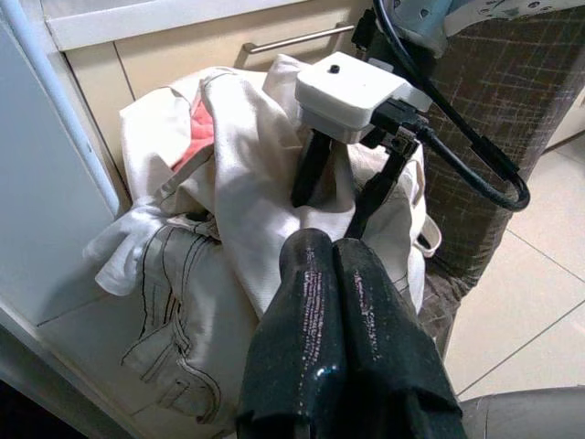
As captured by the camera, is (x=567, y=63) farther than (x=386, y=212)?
Yes

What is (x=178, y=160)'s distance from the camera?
1.263ft

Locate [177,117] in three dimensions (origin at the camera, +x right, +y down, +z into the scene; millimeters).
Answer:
(-134, -118, 418)

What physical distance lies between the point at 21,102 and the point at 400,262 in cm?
29.2

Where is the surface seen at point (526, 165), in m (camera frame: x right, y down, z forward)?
(0.288, -0.070, 0.459)

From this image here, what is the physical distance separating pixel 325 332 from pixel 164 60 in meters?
0.535

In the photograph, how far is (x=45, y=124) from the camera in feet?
0.905

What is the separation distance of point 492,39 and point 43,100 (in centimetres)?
48.6

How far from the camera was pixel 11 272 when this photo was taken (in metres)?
0.324

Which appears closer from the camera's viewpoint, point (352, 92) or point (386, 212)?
point (352, 92)

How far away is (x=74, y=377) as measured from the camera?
432 millimetres

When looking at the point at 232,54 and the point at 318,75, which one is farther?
the point at 232,54

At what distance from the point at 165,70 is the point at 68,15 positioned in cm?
13.0

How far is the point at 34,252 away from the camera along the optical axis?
330 millimetres

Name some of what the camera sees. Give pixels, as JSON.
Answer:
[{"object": "dark mesh laundry basket", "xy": [493, 137]}]

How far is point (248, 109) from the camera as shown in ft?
0.989

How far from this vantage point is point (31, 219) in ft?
1.029

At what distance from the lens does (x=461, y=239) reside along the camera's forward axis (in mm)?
553
